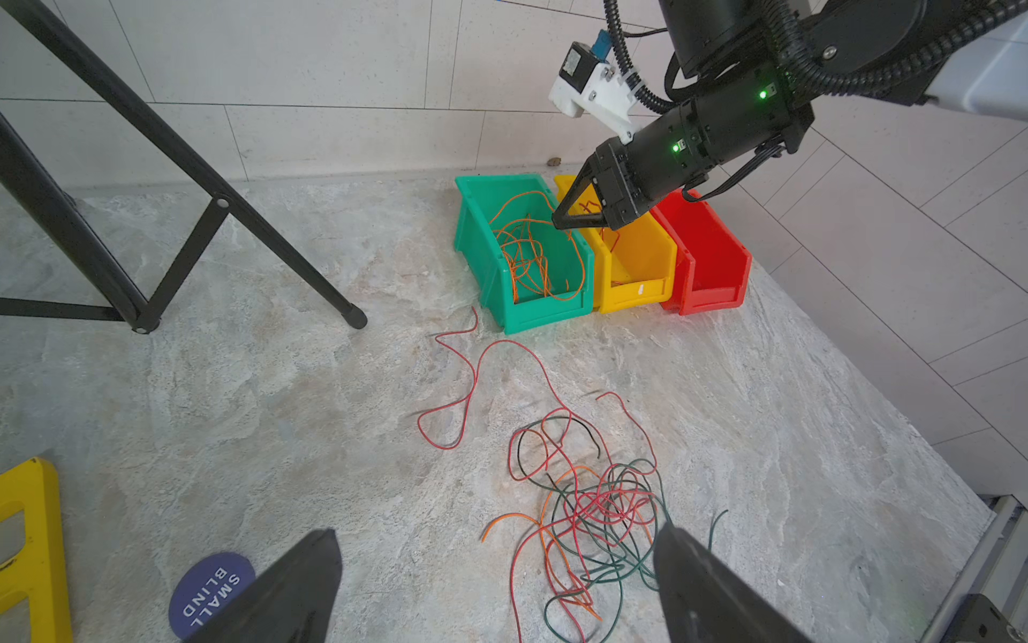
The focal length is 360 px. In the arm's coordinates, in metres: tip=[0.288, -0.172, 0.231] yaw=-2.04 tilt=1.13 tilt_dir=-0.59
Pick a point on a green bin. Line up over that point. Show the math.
Green bin: pixel (487, 193)
Where the gripper would land: (424, 595)
Gap right in the image ≈ 0.021 m
Gap up in the image ≈ 0.379 m
Image right, in the arm's axes = (cos(yaw), sin(yaw)) = (cos(-2.04), sin(-2.04)) = (-0.452, -0.892)
Image up, in the arm's axes = (-sin(yaw), cos(yaw)) = (0.892, -0.452)
Move = gap right × image right + gap up × image up = 0.021 × (-0.452, -0.892) + 0.379 × (0.892, -0.452) = (0.329, -0.190) m
Goal = tip + move = (0.288, -0.172) + (0.329, -0.190) = (0.617, -0.362) m
Distance to move = √(0.329² + (-0.190)²) = 0.380 m
Lined up already (within 0.02 m)? 0.380 ≥ 0.02, so no
